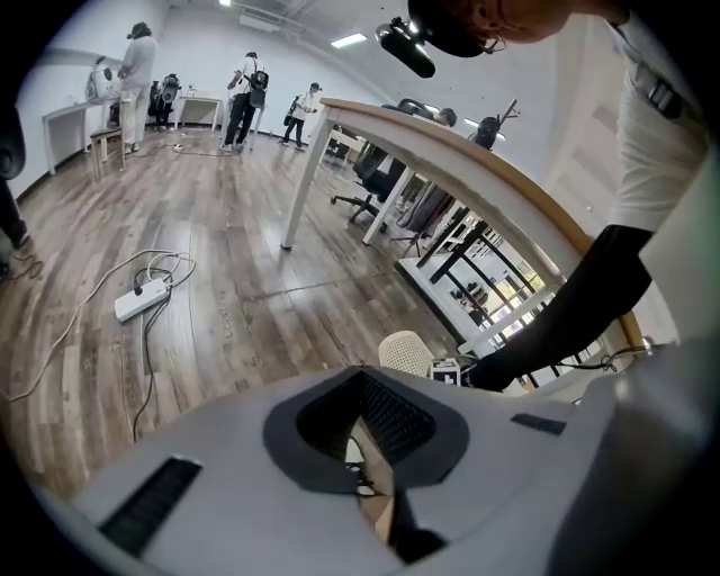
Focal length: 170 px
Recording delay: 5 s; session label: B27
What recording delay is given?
5 s
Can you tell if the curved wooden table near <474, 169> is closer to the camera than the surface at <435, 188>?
Yes
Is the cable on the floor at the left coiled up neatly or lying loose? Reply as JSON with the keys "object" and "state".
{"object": "cable", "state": "lying loose"}
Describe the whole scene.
A fisheye view shows a bright room with white walls and a wood-plank floor, where several people are standing near tables in the background. A person in a white top and dark cap leans in from the upper right beside a white-legged table, with a dark-covered arm reaching down. A grey piece with a dark opening fills the bottom of the view.
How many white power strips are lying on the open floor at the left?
There is one white power strip on the floor.
